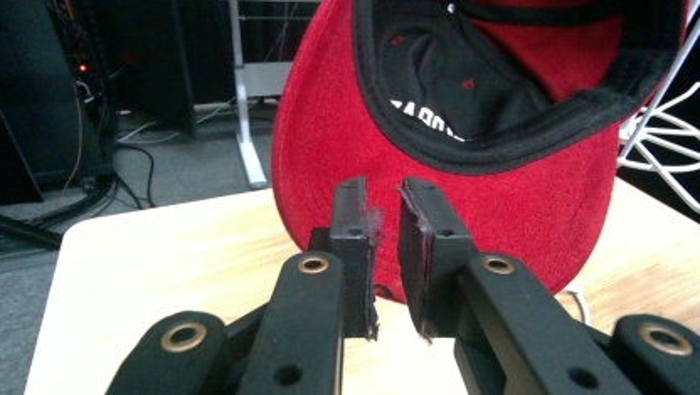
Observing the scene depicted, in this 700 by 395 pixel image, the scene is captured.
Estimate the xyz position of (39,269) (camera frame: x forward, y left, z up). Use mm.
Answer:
(1055, 904, -211)

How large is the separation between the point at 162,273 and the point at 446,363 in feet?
0.953

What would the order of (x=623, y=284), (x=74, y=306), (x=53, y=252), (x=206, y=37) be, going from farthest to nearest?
(x=206, y=37) > (x=53, y=252) > (x=623, y=284) > (x=74, y=306)

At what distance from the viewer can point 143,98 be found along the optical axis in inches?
62.89

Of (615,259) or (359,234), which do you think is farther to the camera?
(615,259)

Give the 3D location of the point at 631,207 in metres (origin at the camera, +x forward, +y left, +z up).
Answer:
(0.548, -0.426, -0.015)

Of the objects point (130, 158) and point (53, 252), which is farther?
point (130, 158)

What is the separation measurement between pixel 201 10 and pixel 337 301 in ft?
6.548

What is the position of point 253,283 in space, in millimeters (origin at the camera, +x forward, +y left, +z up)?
(372, 99, -88)

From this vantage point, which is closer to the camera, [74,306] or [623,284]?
[74,306]

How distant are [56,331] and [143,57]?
144.6 centimetres

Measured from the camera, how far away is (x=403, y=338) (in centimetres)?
33.8

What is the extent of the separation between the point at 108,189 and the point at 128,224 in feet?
3.802

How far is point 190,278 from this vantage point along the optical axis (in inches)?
14.59

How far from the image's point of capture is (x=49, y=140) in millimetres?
1197

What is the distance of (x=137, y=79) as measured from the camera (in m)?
1.554

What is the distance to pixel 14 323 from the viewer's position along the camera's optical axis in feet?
3.017

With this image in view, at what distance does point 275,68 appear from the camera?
1620mm

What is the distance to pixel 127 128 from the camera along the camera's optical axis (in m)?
1.755

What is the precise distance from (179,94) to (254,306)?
1338 millimetres

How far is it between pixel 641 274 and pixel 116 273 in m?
0.588

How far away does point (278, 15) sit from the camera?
65.51 inches

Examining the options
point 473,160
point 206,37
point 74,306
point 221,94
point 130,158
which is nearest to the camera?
point 473,160
